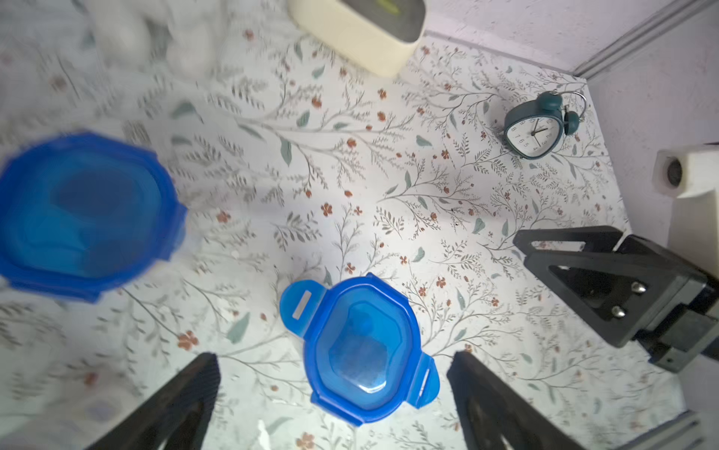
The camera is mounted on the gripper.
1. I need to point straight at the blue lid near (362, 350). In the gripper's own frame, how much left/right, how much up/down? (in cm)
1.4 centimeters to the right / 6.6 centimeters down.
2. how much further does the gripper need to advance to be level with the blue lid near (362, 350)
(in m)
0.057 meters.
